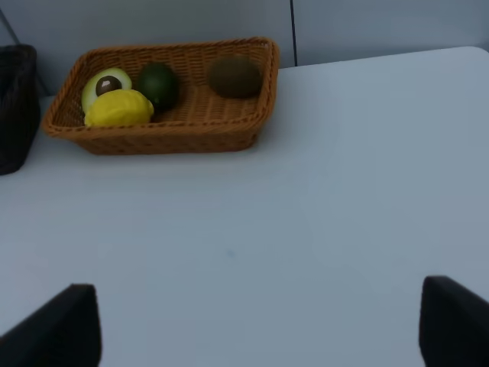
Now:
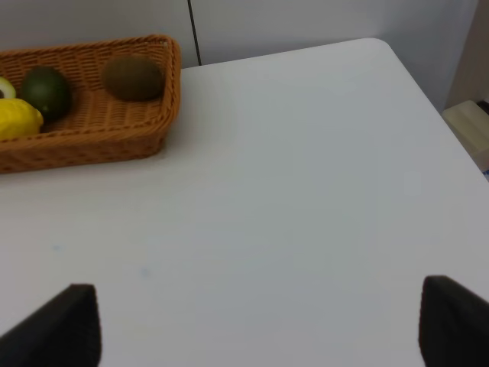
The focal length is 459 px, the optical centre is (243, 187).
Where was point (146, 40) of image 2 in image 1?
[248, 42]
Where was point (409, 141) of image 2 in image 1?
out of view
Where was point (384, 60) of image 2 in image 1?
[487, 69]
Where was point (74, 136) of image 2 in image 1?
[180, 127]
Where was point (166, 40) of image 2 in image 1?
[267, 43]
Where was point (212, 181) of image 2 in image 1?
[299, 178]
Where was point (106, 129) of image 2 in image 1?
[208, 123]
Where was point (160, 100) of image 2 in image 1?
[256, 98]
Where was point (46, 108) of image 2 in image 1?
[157, 100]
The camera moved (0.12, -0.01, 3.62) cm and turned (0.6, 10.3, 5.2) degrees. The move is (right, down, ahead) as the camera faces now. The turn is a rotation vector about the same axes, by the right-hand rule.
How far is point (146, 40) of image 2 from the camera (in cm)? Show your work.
Same point in image 1: (248, 42)
Lens distortion: small
With the camera's turn undone = (248, 42) rotated by (-0.6, -10.3, -5.2) degrees = (152, 49)
Disparity in y = 49 − 40 = 9 px, too small to triangulate
Estimated depth ≈ 63.0 cm
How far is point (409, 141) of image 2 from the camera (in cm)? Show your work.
Same point in image 1: out of view, so can't triangulate
Estimated depth ≈ 54.4 cm
